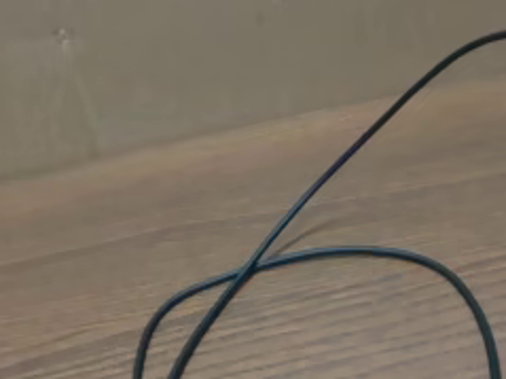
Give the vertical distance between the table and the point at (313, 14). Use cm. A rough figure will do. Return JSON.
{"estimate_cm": 9}
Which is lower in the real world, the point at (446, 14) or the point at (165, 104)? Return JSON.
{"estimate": "point at (165, 104)"}
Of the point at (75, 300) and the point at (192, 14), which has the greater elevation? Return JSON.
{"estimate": "point at (192, 14)"}
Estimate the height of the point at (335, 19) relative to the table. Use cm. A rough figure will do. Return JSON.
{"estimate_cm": 8}
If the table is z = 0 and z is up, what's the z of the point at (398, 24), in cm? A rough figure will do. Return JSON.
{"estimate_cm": 6}
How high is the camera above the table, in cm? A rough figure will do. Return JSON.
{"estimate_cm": 26}
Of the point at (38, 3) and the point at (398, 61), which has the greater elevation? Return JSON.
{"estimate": "point at (38, 3)"}
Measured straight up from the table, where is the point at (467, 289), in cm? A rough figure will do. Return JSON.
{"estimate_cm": 0}
